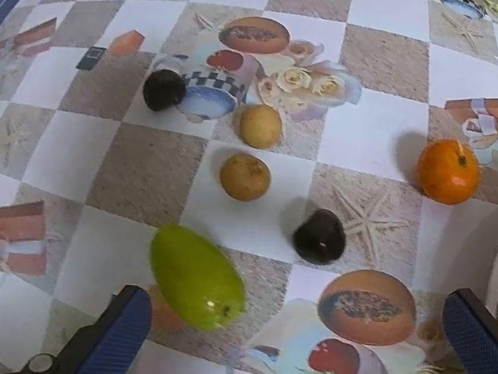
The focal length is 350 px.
(1) How far from the camera would you say the dark purple fruit at x=319, y=233 is? A rough figure will do.
Solution: 17cm.
(2) I'm curious how wide the dark purple fruit at x=319, y=233 is. A rough figure will do.
Solution: 3cm.
(3) Where along the depth axis is the stemmed orange at x=449, y=172, counting from the camera? A rough figure will do.
Solution: 17cm.
